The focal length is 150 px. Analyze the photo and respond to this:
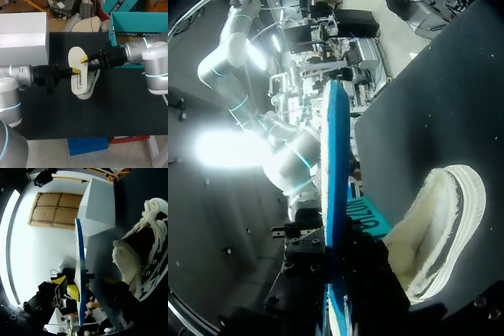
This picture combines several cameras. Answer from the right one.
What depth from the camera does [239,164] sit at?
247.1cm

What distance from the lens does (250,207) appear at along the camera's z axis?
2.631 metres

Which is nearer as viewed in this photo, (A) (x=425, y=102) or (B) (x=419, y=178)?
(A) (x=425, y=102)

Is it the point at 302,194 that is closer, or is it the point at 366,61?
the point at 302,194

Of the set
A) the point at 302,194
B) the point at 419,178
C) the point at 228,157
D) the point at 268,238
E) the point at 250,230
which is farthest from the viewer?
the point at 268,238

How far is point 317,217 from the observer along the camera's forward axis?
0.689 ft

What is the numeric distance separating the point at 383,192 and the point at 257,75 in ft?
13.760

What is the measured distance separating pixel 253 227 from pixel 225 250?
3.175 feet

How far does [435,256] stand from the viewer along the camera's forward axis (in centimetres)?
10.1

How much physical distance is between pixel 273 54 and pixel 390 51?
3.875 meters

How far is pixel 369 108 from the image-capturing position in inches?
17.35

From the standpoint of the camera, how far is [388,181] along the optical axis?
0.391 metres

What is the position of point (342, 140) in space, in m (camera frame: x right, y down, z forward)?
(0.003, -0.013, 0.069)

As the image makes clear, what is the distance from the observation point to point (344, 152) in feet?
0.230

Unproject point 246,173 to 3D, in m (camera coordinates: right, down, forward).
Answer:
(-1.867, 0.095, 2.670)

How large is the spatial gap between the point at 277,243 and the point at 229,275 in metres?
1.821

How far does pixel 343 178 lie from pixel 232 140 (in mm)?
2593

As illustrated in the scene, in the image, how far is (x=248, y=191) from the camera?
8.659ft

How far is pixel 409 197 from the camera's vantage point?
0.898ft

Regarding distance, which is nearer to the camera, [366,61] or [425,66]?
[425,66]

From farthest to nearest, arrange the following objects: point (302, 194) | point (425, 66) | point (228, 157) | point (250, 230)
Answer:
1. point (250, 230)
2. point (228, 157)
3. point (302, 194)
4. point (425, 66)

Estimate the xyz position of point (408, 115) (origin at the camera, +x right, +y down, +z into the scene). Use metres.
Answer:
(0.130, -0.096, 0.231)

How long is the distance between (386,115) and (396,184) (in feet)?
0.552
